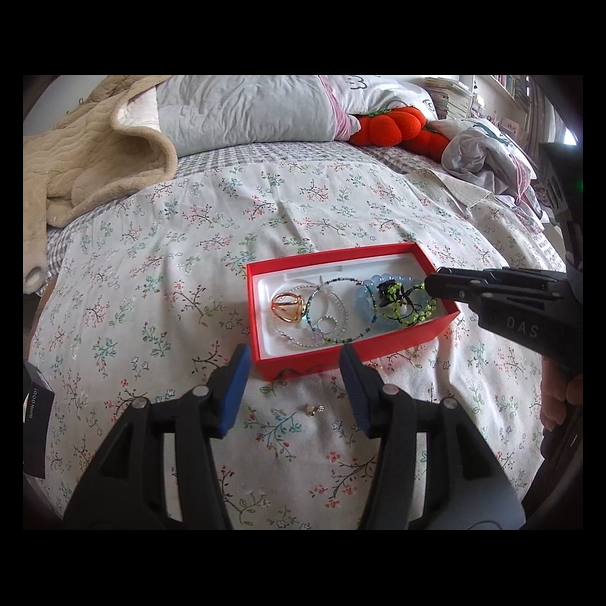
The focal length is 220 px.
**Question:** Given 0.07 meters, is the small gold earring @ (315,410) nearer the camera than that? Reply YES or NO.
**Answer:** NO.

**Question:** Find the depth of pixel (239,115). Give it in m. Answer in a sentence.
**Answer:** Pixel (239,115) lies at roughly 0.451 meters from the camera.

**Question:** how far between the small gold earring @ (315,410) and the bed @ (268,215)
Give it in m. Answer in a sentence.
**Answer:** The real-world distance between the small gold earring @ (315,410) and the bed @ (268,215) is approximately 0.300 meters.

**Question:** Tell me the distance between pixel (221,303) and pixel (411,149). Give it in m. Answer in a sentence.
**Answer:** Pixel (221,303) and pixel (411,149) are 0.874 meters apart.

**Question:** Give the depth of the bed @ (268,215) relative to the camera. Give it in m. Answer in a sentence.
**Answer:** The bed @ (268,215) appears at a camera distance of 0.343 meters.

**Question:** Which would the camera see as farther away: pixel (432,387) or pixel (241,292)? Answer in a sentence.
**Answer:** Between pixel (432,387) and pixel (241,292), the more distant from the lens is pixel (241,292).

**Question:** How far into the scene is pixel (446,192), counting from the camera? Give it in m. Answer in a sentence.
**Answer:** Pixel (446,192) is at a depth of 0.397 meters.

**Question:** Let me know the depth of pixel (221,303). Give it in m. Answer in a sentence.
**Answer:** The distance between the lens and pixel (221,303) is 0.223 meters.

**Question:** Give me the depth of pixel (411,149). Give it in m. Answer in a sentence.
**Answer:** Pixel (411,149) has a depth from the camera of 0.601 meters.

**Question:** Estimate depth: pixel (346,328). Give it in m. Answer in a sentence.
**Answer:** Looking through the camera, pixel (346,328) is about 0.169 meters away.

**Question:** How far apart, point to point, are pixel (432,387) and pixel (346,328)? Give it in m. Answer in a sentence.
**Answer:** The distance of pixel (432,387) from pixel (346,328) is about 0.110 meters.

